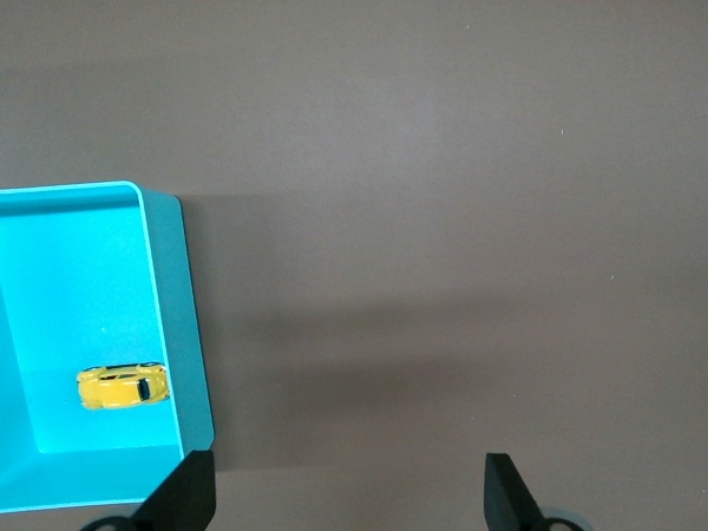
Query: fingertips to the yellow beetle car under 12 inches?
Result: no
